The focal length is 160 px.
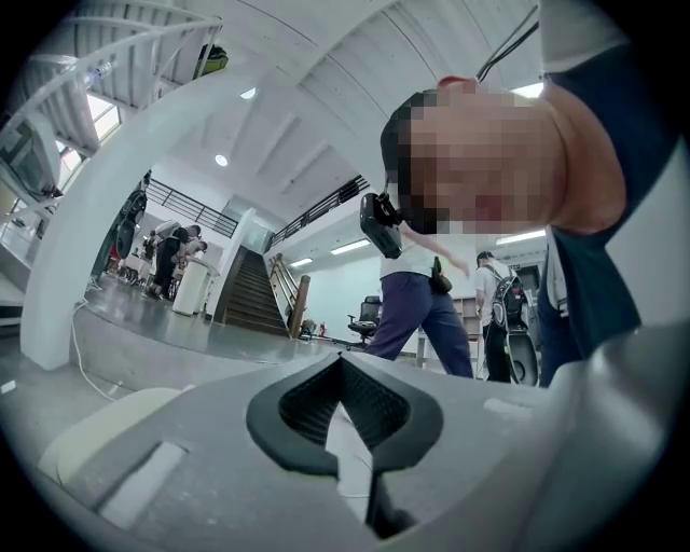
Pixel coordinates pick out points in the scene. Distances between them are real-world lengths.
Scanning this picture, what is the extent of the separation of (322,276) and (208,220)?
5.013 m

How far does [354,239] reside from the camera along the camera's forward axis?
4195 mm

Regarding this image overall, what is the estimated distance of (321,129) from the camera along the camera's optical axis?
153.3 centimetres

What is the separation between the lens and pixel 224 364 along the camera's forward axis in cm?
64.9

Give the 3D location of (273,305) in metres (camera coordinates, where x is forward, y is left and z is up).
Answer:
(3.549, 1.634, -0.702)

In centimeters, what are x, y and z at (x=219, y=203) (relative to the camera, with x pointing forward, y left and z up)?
(546.9, 519.7, 302.3)

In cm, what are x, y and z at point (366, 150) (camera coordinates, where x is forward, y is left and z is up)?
(192.3, -30.8, 174.6)

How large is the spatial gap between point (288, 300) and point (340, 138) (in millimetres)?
3223

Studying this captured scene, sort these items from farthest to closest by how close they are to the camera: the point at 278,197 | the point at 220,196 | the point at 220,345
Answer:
1. the point at 278,197
2. the point at 220,196
3. the point at 220,345

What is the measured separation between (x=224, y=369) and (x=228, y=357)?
0.169 metres

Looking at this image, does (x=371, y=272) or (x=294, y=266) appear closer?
(x=371, y=272)

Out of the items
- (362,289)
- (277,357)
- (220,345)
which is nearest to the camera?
(220,345)

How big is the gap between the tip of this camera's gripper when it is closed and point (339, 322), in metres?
4.051

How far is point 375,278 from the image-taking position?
3.718 m

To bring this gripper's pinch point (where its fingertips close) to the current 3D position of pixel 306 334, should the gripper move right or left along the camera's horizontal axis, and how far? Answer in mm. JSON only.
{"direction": "left", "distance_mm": 879}

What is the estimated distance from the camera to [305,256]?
17.634 ft

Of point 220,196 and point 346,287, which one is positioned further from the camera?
point 220,196

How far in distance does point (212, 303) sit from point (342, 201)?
11.525 feet

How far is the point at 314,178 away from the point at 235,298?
5.334m

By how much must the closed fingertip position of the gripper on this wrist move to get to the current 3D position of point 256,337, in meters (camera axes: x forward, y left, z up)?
(1.724, 1.119, -0.740)

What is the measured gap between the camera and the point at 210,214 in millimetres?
5016

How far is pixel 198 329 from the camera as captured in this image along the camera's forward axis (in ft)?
3.921

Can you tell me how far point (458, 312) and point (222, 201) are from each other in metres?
8.601

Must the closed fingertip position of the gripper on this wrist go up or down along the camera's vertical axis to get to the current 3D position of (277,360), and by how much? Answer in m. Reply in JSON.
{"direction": "down", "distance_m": 0.564}

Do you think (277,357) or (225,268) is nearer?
(277,357)

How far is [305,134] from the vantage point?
13.778ft

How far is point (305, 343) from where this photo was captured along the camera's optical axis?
8.572ft
